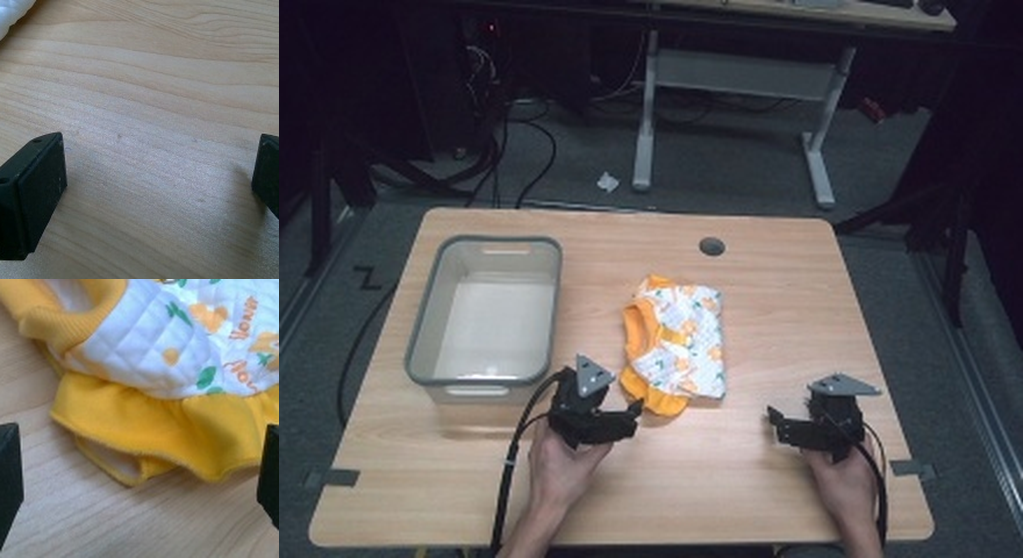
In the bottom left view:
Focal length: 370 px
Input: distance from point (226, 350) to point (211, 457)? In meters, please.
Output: My estimate is 0.061m.
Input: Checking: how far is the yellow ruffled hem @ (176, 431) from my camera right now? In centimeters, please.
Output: Maybe 15.5cm.
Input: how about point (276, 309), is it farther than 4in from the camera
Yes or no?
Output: Yes
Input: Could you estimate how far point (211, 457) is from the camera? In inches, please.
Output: Maybe 5.5in.
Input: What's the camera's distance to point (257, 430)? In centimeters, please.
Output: That's 13.7cm.
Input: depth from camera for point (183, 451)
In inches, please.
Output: Maybe 5.8in.
